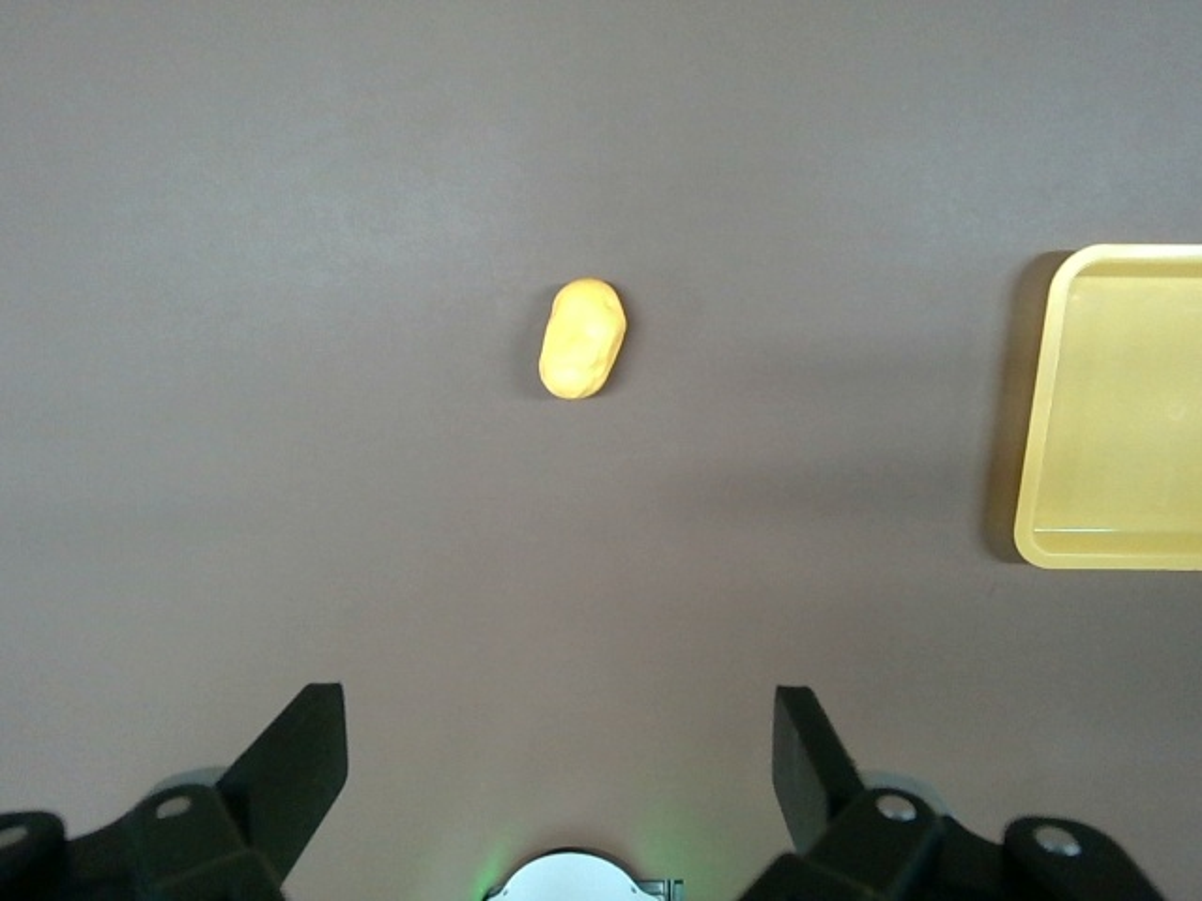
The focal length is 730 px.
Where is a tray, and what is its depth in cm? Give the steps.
Location: (1122, 413)
Edges: (1107, 246), (1107, 567)
Apparent size = 567 - 246 = 321 px
Actual size ≈ 25.9 cm
Depth = focal length × actual size / apparent size = 730 × 25.9 / 321 = 58.9 cm
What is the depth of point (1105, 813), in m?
0.669
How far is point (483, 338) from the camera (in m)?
0.588
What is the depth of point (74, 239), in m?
0.575
